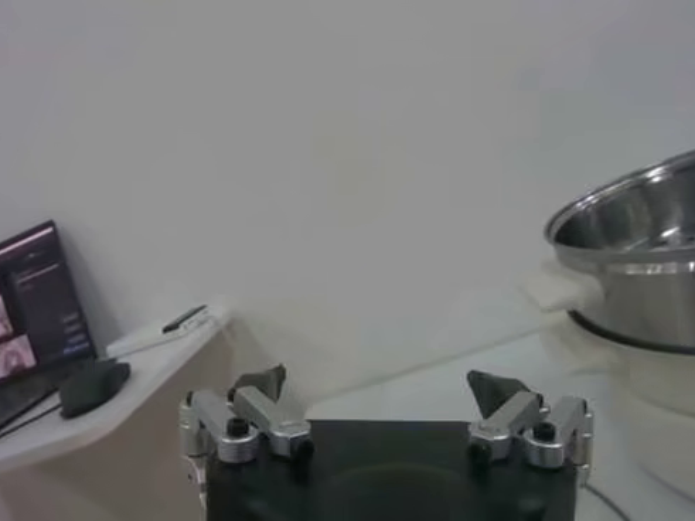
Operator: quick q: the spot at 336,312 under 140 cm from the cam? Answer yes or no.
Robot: Yes.
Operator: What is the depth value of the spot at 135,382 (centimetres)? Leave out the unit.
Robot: 58.6
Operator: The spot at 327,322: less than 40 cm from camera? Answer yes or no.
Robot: No.
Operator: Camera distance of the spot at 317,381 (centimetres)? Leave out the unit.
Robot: 80.1
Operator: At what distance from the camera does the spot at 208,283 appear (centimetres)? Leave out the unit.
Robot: 79.5
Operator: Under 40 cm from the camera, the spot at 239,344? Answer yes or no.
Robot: No.
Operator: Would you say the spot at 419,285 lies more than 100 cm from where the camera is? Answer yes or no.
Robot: No.
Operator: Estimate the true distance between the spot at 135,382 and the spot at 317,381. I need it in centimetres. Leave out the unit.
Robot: 30.9
